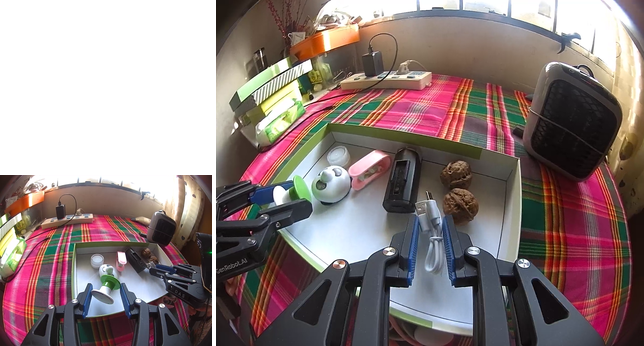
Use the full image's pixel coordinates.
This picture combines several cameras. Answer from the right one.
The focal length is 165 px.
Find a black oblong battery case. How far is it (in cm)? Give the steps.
Location: (402, 183)
Edge pixels: (389, 178), (419, 184)
Size in the image = sqrt((419 - 389)^2 + (184 - 178)^2) = 31 px
Actual size: about 2.7 cm
Distance from the camera = focal length * actual size / size in the image = 165 * 2.7 / 31 = 14.4 cm
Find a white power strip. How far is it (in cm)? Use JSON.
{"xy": [387, 79], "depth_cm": 32.5}
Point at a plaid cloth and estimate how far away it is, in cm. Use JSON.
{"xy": [430, 106], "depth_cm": 26.7}
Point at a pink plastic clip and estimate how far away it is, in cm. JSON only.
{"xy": [369, 168], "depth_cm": 15.5}
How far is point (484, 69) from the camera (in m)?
0.39
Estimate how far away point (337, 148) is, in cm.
17.6
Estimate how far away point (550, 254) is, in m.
0.11
